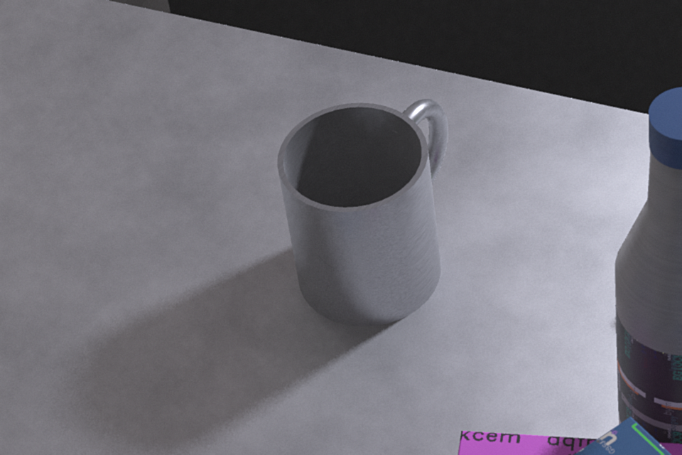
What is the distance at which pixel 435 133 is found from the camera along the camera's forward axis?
3.828ft

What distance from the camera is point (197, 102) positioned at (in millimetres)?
1268

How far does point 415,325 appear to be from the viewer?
1.14 meters

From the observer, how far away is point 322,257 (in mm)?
1113

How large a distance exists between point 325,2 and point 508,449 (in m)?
0.77

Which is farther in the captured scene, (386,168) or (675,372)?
(386,168)

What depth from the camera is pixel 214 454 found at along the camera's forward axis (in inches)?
43.31

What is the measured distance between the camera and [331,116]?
113.2 centimetres

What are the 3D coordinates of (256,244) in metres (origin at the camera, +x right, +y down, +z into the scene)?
(-0.045, 0.009, 1.191)

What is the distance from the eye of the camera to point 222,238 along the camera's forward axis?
1196mm

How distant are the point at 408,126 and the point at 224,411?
0.550ft

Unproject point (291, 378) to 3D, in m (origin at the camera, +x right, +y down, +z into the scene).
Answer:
(-0.025, 0.075, 1.127)

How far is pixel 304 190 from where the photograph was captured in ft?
3.78

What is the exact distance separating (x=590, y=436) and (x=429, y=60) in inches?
27.02

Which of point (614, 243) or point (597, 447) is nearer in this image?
point (597, 447)

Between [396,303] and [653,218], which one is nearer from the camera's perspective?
[653,218]

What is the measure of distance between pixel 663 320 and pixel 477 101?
12.57 inches
